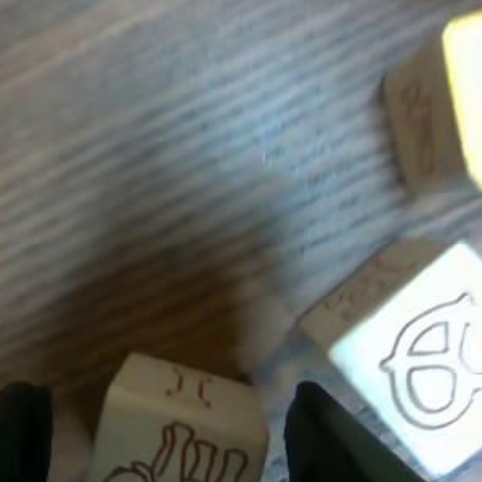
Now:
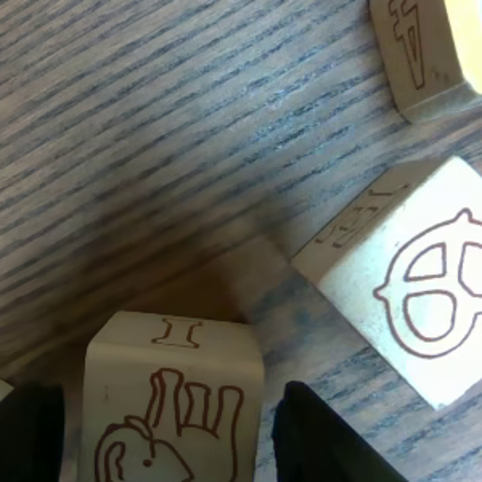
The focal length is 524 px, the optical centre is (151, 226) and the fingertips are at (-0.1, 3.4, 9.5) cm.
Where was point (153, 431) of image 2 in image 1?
[157, 479]
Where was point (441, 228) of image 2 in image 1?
[444, 308]
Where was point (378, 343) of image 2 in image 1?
[382, 411]
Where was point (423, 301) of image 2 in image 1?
[426, 374]
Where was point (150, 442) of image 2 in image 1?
out of view
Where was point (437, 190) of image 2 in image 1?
[442, 272]
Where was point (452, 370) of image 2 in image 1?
[450, 441]
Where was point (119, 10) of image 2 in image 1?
[152, 77]
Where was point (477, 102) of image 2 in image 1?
[480, 191]
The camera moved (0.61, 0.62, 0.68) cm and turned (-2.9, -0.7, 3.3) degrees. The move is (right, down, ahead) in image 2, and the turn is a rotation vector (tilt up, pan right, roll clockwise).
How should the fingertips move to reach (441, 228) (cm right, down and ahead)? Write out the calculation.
In image 1: (444, 308)
Lens distortion: small
Without the rotation = (444, 308) rotated by (2.9, 0.7, -3.3) degrees = (454, 264)
Disparity in y = 264 - 228 = 36 px
Pixels from centre = 264 - 226 = 38 px
Depth = (focal length × move down - pixels from centre × move ahead) / disparity = (524 × 0.62 - 38 × 0.68) / 36 = (324.88 - 25.84) / 36 = 299.04 / 36 = 8.3 cm
Right of the camera = (x - centre x) × depth / focal length = (441 - 151) × 8.3 / 524 = 4.6 cm
Down from the camera = (y - centre y) × depth / focal length = (228 - 226) × 8.3 / 524 = 0.0 cm
Offset = (right, down, depth) - fingertips = (4.6, 0.0, 8.3) - (-0.1, 3.4, 9.5) = (4.7, -3.4, -1.2) cm
Between the fingers? no
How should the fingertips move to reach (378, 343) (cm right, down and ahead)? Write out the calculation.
In image 1: (382, 411)
Lens distortion: small
Without the rotation = (382, 411) rotated by (2.9, 0.7, -3.3) degrees = (395, 369)
Disparity in y = 369 - 343 = 26 px
Pixels from centre = 369 - 226 = 143 px
Depth = (focal length × move down - pixels from centre × move ahead) / disparity = (524 × 0.62 - 143 × 0.68) / 26 = (324.88 - 97.24) / 26 = 227.64 / 26 = 8.8 cm
Right of the camera = (x - centre x) × depth / focal length = (378 - 151) × 8.8 / 524 = 3.8 cm
Down from the camera = (y - centre y) × depth / focal length = (343 - 226) × 8.8 / 524 = 2.0 cm
Offset = (right, down, depth) - fingertips = (3.8, 2.0, 8.8) - (-0.1, 3.4, 9.5) = (3.9, -1.4, -0.7) cm
Between the fingers? maybe
